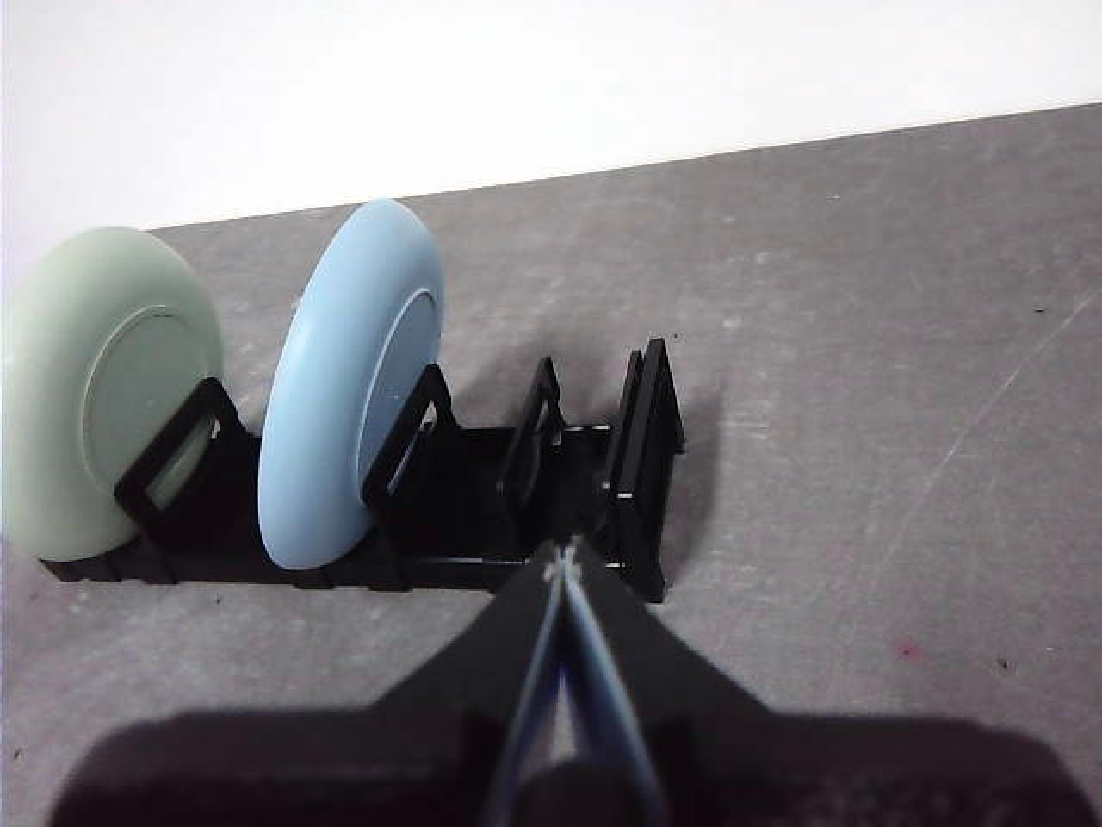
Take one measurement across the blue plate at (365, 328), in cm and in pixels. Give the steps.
Real size ≈ 17.9 cm
Opposite edges: (275, 562), (414, 215)
Size in the image = √((414 − 275)² + (562 − 215)²) = 374 px
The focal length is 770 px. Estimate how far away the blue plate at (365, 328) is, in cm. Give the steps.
Distance = focal length × real size / size in the image = 770 × 17.9 / 374 = 36.9 cm
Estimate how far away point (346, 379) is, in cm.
33.0
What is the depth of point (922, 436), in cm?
42.4
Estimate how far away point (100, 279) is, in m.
0.41
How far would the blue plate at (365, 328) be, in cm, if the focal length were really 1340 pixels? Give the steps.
Distance = focal length × real size / size in the image = 1340 × 17.9 / 374 = 64.1 cm
